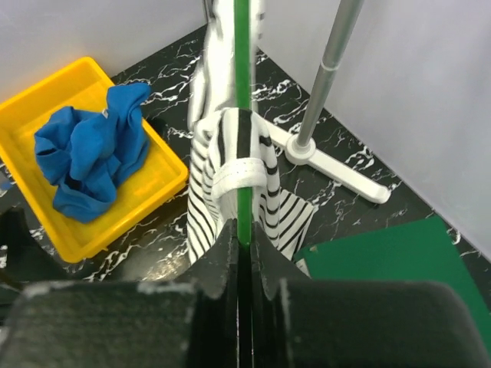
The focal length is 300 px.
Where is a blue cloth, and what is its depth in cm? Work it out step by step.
Pixel: (87, 151)
Edge pixels: (45, 177), (146, 135)
Span in pixels = √((146 − 45)² + (177 − 135)²) = 109 px
True span ≈ 18.5 cm
Distance = focal length × true span / span in pixels = 300 × 18.5 / 109 = 50.9 cm
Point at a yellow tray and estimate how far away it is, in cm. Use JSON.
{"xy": [80, 84], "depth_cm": 65.8}
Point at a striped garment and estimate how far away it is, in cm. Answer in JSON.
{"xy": [232, 149], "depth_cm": 11.8}
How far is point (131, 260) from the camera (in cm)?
53.3
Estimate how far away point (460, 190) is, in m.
0.491
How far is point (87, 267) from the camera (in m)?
0.529
